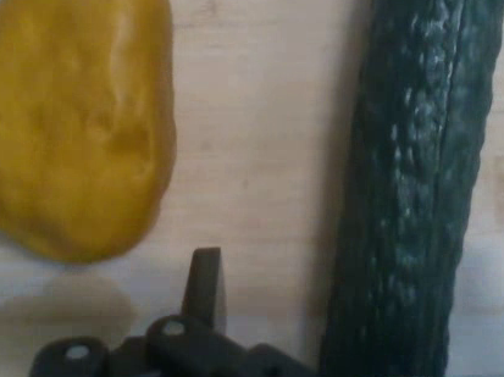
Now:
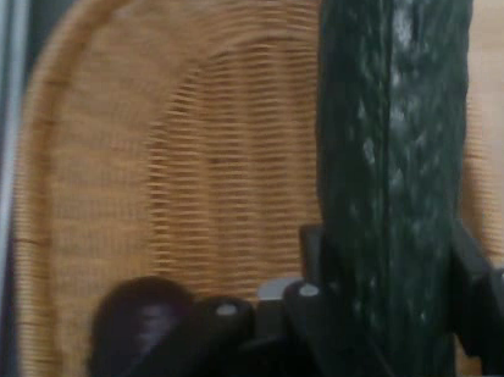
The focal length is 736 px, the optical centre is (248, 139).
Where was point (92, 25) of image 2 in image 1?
out of view
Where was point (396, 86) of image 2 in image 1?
moved
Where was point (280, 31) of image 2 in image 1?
out of view
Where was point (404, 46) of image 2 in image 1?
moved
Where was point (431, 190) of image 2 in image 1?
moved
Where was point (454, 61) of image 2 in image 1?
moved
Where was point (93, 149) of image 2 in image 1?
out of view
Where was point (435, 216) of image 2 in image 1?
moved
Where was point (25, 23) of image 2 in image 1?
out of view
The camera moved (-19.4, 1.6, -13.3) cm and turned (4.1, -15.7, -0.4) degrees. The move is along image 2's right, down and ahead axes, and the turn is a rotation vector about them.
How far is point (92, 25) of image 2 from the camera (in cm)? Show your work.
Match in image 1: out of view, so can't triangulate
Estimated depth ≈ 42.5 cm
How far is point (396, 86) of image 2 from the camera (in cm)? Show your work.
Match in image 1: it moved, so can't triangulate
Estimated depth ≈ 14.6 cm
